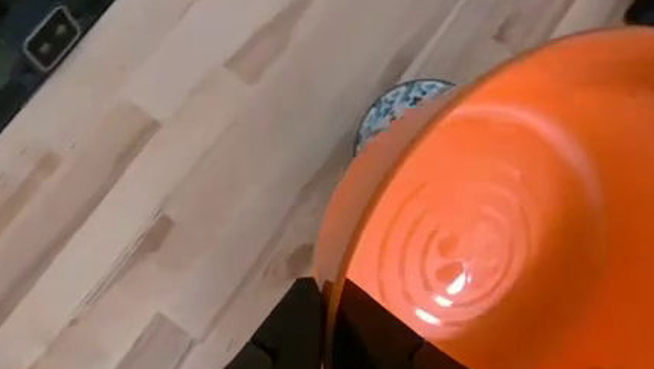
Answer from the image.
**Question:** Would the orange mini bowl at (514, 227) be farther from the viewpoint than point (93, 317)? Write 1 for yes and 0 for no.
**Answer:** 0

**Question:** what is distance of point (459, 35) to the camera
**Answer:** About 465 millimetres.

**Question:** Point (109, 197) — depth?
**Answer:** About 379 millimetres.

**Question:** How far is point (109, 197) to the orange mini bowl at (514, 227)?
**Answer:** About 319 millimetres.

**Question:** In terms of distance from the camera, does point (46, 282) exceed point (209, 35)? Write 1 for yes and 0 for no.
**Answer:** 0

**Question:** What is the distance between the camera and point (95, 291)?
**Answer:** About 367 millimetres.

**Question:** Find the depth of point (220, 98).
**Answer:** About 411 millimetres.

